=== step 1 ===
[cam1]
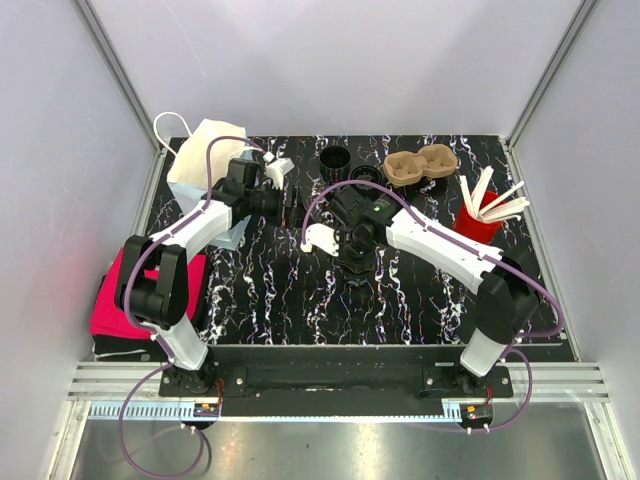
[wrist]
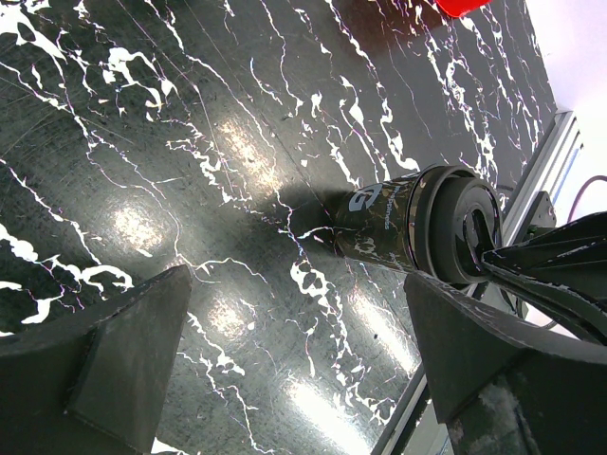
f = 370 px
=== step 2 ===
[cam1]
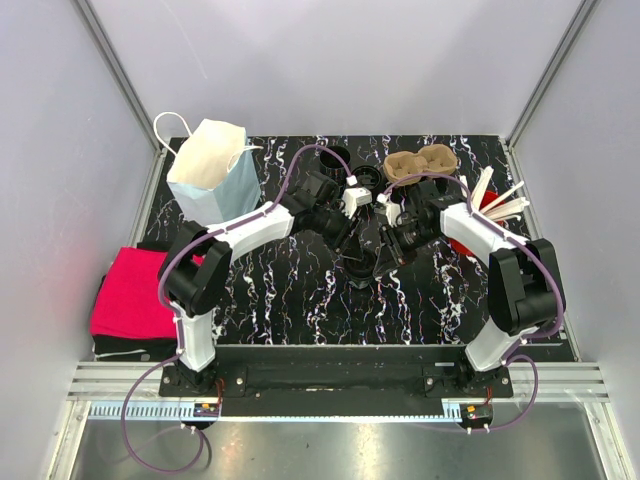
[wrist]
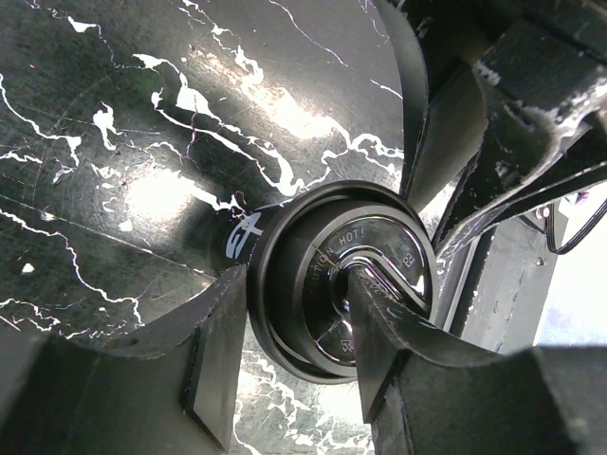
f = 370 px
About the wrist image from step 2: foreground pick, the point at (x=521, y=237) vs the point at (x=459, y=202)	the point at (x=459, y=202)
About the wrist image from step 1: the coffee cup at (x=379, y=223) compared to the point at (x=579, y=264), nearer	the point at (x=579, y=264)
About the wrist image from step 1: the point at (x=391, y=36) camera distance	37.3 centimeters
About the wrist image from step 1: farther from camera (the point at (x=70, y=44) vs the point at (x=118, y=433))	the point at (x=70, y=44)
